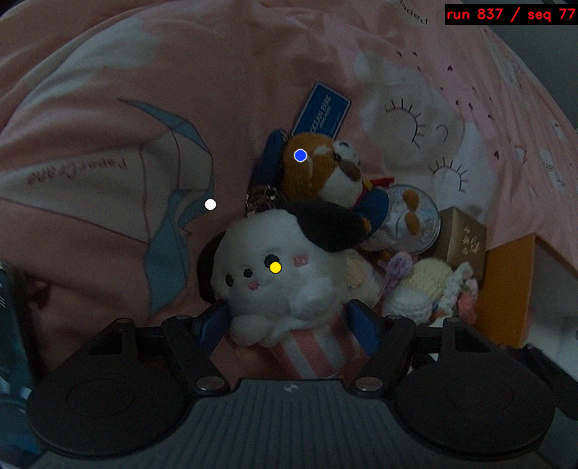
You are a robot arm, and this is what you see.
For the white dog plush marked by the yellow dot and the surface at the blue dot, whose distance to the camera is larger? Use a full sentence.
Comparing the white dog plush marked by the yellow dot with the surface at the blue dot, the object at greater depth is the surface at the blue dot.

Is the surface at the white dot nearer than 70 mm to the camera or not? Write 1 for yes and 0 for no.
0

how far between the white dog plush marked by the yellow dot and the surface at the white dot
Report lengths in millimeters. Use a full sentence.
The Euclidean distance from the white dog plush marked by the yellow dot to the surface at the white dot measures 63 mm.

